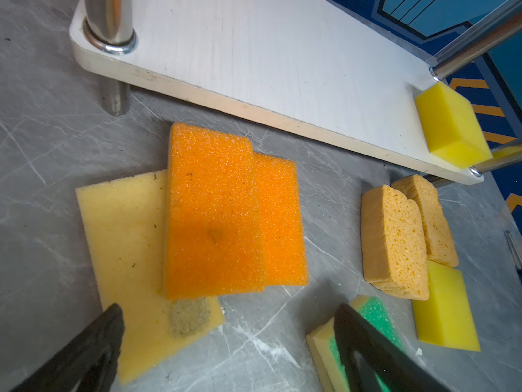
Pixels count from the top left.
To stretch a string straight from the camera to one object, which needs the shorter string, the orange-topped rectangular foam sponge at (215, 253) or the pale yellow sponge at (452, 129)?
(A) the pale yellow sponge (B) the orange-topped rectangular foam sponge
Answer: (B)
Which side of the orange-topped rectangular foam sponge at (215, 253), left or right as the camera sees it, would you poke so that it slides closer to the pale yellow sponge at (452, 129)?
(A) left (B) right
Answer: (A)
If the gripper always grabs whichever remaining object is closest to the camera, would it grab the orange-topped rectangular foam sponge at (215, 253) earlier than the pale yellow sponge at (452, 129)?
(A) yes (B) no
Answer: (A)
Where would you grab the pale yellow sponge at (452, 129), its right or left side, to pull it in toward the middle of the image?
(A) right (B) left
Answer: (B)
